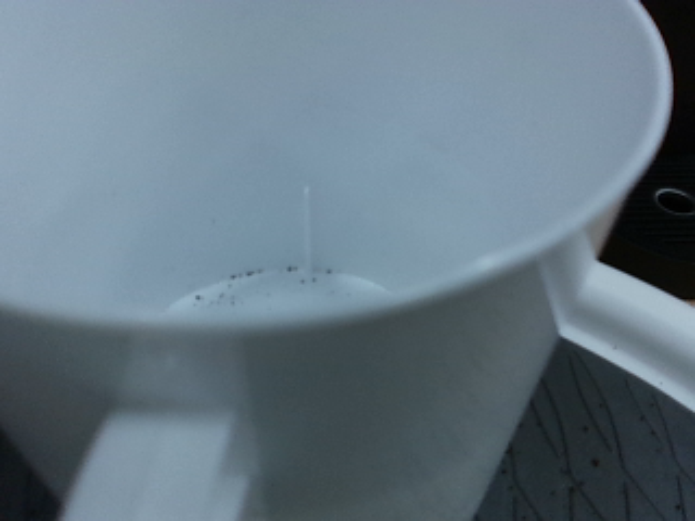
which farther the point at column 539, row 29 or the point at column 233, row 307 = point at column 233, row 307
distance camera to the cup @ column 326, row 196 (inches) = 4.7
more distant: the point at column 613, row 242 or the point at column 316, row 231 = point at column 613, row 242
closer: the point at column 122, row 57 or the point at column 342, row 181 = point at column 122, row 57
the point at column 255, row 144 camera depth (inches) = 4.4
